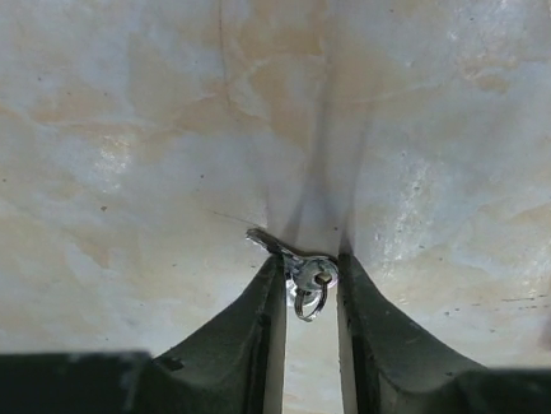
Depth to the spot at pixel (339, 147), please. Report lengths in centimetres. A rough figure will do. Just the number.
12
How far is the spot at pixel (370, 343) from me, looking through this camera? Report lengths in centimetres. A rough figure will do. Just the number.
8
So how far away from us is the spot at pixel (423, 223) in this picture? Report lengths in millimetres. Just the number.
132
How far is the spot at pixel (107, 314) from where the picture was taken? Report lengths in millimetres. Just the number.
179
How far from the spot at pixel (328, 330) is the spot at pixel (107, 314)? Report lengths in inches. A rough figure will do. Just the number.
3
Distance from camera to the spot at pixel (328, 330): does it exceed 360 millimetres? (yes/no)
no
